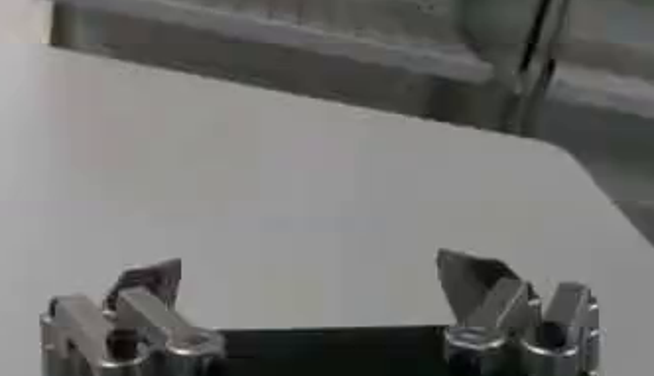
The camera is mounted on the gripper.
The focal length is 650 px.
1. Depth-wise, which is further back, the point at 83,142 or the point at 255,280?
the point at 83,142
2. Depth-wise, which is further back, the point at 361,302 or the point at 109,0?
the point at 109,0
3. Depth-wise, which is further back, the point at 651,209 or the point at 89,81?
the point at 651,209
